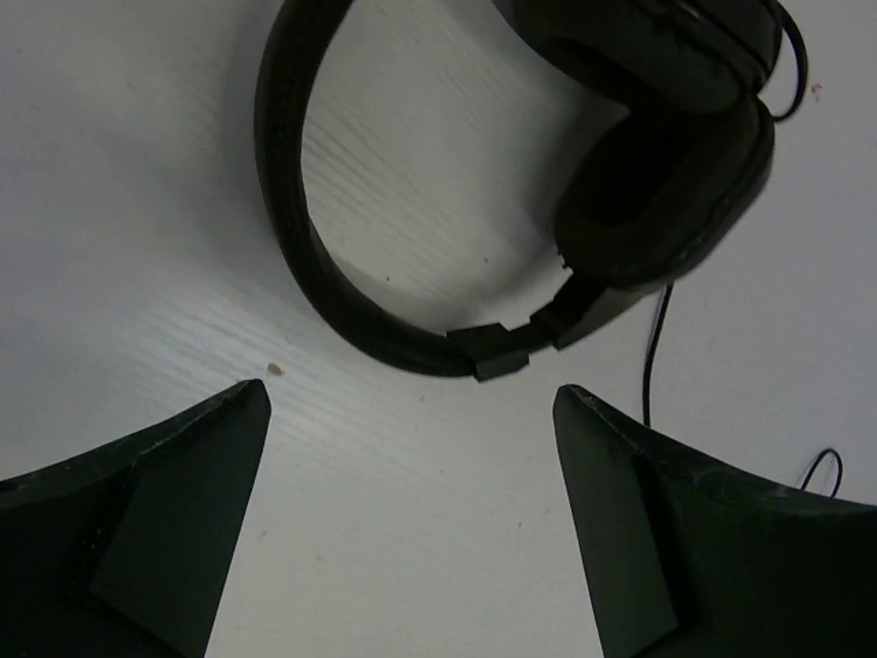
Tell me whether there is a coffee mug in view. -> No, there is no coffee mug in view.
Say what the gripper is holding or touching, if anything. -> The gripper's jaws are open and not holding anything.
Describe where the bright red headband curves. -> The headband is black, not red.
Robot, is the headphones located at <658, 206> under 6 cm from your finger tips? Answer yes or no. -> No
